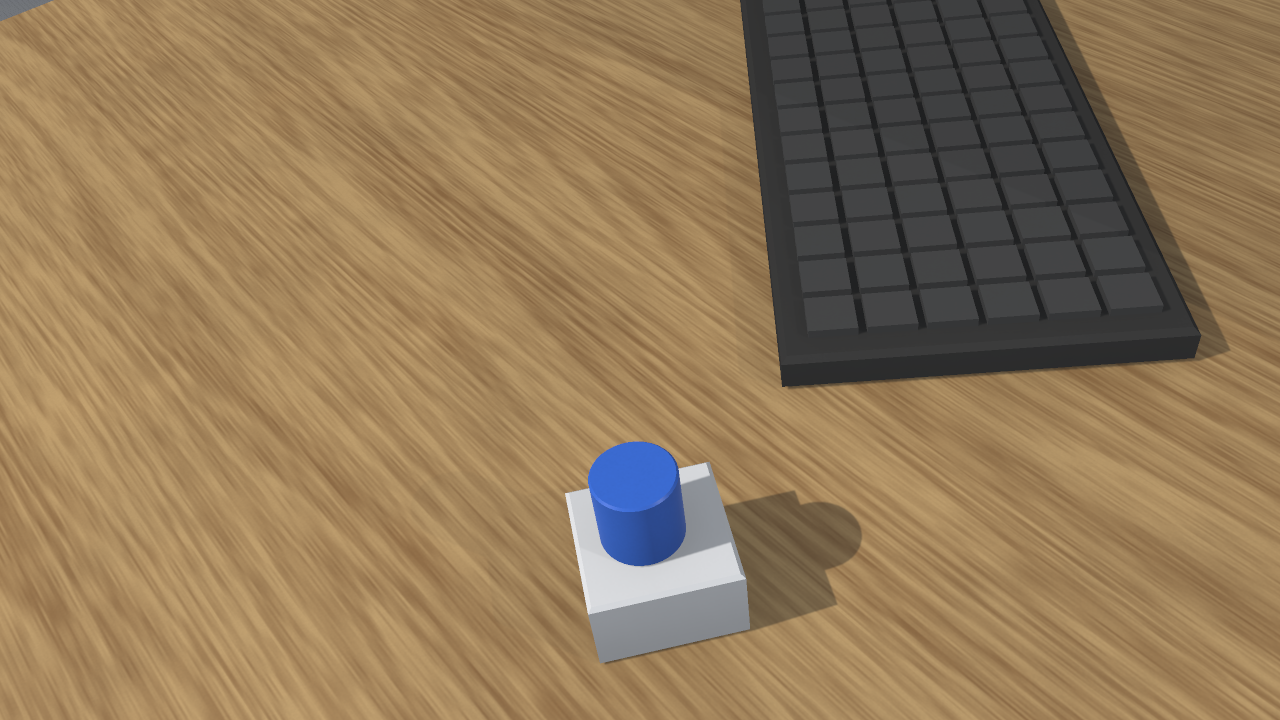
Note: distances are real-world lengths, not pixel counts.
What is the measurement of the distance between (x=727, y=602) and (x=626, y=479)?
44 mm

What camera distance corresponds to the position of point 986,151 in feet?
1.458

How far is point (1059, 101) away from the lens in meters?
0.457

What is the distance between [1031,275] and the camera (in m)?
0.393

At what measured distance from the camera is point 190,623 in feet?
1.137

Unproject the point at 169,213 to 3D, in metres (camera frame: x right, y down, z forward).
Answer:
(-0.198, -0.062, 0.499)

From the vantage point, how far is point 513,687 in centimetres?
32.0

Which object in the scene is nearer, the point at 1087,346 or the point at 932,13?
the point at 1087,346

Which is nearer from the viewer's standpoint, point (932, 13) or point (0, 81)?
point (932, 13)

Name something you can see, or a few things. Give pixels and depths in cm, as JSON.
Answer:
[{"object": "block", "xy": [667, 587], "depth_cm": 30.6}]

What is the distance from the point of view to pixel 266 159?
520mm

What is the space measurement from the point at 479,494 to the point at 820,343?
11.8 centimetres

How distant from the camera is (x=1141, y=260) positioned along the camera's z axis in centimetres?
38.8

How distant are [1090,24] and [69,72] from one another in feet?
1.617

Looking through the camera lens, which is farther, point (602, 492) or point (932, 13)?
point (932, 13)

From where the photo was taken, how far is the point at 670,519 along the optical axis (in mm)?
304

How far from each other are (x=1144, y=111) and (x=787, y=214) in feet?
0.532

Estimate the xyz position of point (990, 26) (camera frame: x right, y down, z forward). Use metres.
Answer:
(0.150, -0.143, 0.507)
